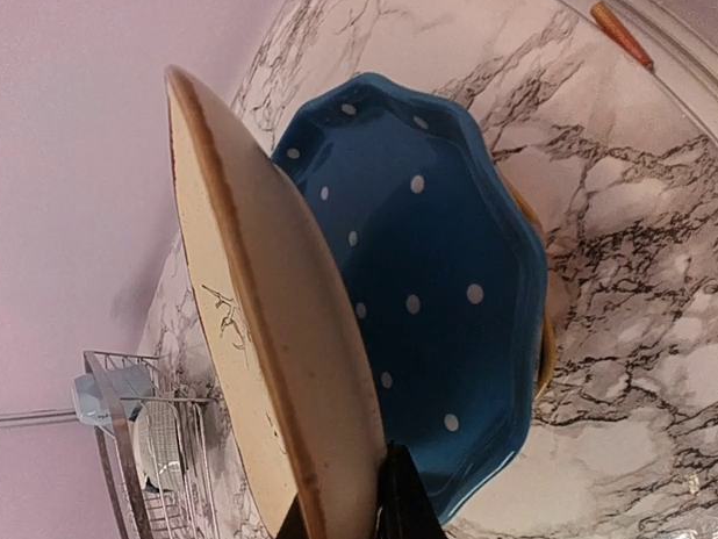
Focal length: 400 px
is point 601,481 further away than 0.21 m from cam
no
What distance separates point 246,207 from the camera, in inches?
2.4 in
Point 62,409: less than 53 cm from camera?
no
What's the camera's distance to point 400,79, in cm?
19.5 cm
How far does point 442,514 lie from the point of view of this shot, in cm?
11.8 cm
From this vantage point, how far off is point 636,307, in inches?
4.7 in
